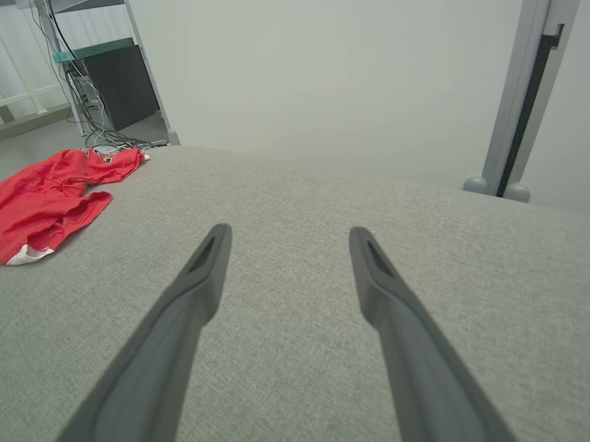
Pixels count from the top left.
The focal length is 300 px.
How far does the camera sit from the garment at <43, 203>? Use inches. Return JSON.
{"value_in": 14.7}
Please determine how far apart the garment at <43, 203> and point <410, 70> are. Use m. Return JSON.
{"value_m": 0.610}
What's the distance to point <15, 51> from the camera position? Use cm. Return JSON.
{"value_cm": 204.2}
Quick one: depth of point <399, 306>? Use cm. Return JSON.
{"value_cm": 7.4}
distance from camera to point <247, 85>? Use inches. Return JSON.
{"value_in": 30.1}
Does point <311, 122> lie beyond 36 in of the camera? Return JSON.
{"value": false}
